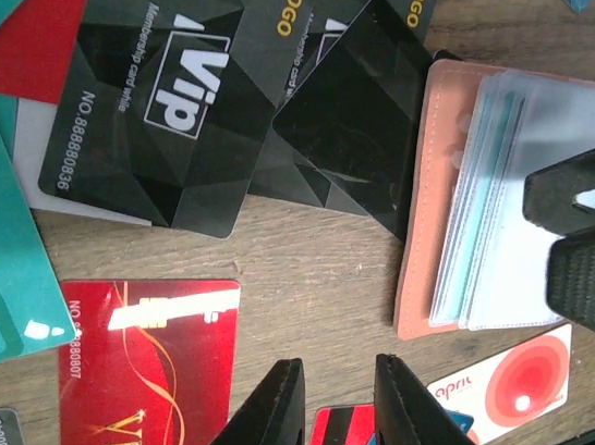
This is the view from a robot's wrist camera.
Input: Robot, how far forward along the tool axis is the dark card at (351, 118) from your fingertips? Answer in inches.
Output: 2.8 in forward.
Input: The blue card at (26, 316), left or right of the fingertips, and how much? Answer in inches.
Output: Close to 3.6 in left.
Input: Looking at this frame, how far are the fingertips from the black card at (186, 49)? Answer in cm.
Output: The fingertips are 9.6 cm from the black card at (186, 49).
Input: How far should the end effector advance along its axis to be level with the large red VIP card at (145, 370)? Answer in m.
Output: Close to 0.037 m.
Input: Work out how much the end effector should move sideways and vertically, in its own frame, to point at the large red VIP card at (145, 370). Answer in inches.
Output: In the end effector's frame, pointing the fingers straight at the large red VIP card at (145, 370) calls for a shift of 2.6 in left and 1.2 in down.
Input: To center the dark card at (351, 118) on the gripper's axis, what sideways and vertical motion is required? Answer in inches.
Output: The alignment correction needed for the dark card at (351, 118) in gripper coordinates is 0.1 in right and 1.8 in up.
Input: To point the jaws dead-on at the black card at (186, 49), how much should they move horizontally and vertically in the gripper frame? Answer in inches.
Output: To line the gripper up with the black card at (186, 49) in its own frame, it should move 1.7 in left and 2.6 in up.
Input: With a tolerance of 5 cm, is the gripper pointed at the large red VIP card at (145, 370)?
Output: No.
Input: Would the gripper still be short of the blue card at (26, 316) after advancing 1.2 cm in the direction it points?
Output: Yes.
